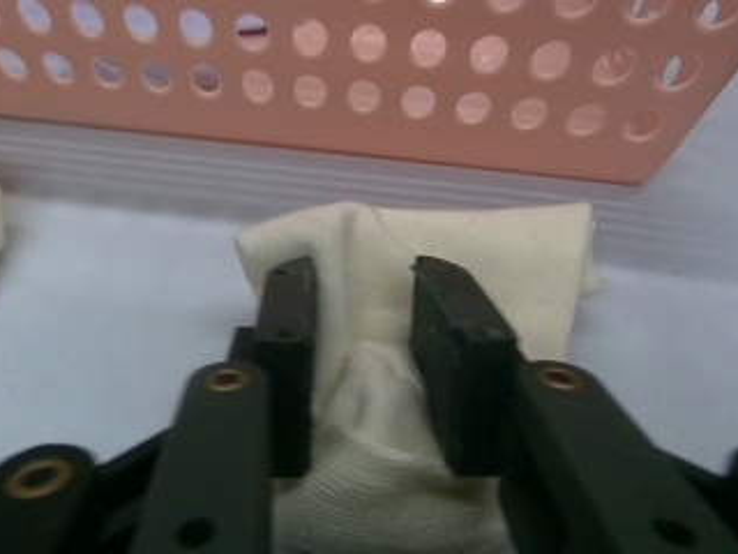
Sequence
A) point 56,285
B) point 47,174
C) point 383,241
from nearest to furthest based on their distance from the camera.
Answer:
point 383,241 → point 56,285 → point 47,174

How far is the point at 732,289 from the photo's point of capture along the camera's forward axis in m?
0.135

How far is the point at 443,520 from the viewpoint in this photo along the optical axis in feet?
0.255

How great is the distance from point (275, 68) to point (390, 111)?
0.034 m

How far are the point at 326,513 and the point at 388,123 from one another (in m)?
0.106

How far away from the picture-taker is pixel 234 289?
0.123 metres

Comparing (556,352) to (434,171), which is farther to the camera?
(434,171)

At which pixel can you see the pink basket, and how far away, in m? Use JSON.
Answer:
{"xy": [321, 105], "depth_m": 0.141}

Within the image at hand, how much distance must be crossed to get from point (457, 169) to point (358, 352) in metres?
0.083

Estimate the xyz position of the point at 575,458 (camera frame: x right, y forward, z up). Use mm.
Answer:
(22, 56, -20)

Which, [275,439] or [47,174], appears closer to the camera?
[275,439]

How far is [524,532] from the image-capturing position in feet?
0.222

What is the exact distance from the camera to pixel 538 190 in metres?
0.152

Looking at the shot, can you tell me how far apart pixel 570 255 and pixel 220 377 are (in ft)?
0.233

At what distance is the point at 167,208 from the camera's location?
0.137m

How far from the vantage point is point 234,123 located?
0.148 m

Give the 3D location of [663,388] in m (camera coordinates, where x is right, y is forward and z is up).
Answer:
(0.064, 0.116, -0.025)

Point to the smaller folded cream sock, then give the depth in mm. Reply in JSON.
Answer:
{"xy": [483, 261], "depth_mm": 102}

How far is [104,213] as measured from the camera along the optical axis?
13.5cm
